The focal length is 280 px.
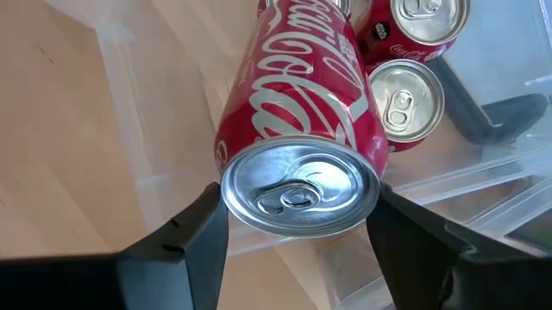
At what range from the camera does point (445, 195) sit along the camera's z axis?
31.0cm

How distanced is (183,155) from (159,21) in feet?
0.488

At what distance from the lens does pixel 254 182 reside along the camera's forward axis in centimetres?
9.7

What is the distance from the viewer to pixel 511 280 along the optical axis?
5.0 cm

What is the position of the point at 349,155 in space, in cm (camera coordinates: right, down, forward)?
(2.4, 0.0, 8.9)

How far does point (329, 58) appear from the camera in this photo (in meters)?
0.111

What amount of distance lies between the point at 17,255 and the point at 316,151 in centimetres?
36.6

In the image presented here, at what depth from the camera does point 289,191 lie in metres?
0.098

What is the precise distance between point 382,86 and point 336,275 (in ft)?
0.703

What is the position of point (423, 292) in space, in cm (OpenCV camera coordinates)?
(4.0, 3.7, 7.4)

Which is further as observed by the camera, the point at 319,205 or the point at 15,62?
the point at 15,62

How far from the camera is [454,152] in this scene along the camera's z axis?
0.316m

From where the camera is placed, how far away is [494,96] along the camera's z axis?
31.5 cm

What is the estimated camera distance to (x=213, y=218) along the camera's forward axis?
8.0 centimetres

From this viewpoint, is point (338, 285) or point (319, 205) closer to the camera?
point (319, 205)

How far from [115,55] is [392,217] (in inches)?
12.84

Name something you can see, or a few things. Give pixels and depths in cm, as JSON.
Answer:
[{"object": "red soda can", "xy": [297, 138], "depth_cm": 8.7}]
